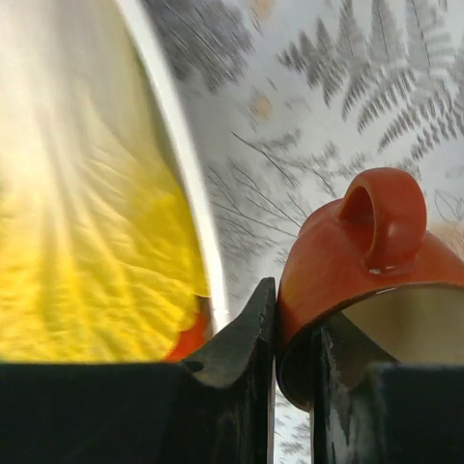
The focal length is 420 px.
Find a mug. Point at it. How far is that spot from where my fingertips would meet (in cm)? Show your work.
Where the fingertips would meet: pixel (293, 288), depth ≈ 14.9 cm
Mug: pixel (372, 271), depth ≈ 10.5 cm
Forward = object depth - fingertip depth = 10.5 - 14.9 = -4.4 cm
Right of the fingertips ≈ 2.0 cm
Down from the fingertips ≈ -1.0 cm
Distance = √(forward² + right² + down²) = √((-4.4)² + 2.0² + (-1.0)²) = 4.9 cm
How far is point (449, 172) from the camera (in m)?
0.265
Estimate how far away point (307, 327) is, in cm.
10.0
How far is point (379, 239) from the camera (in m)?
0.099
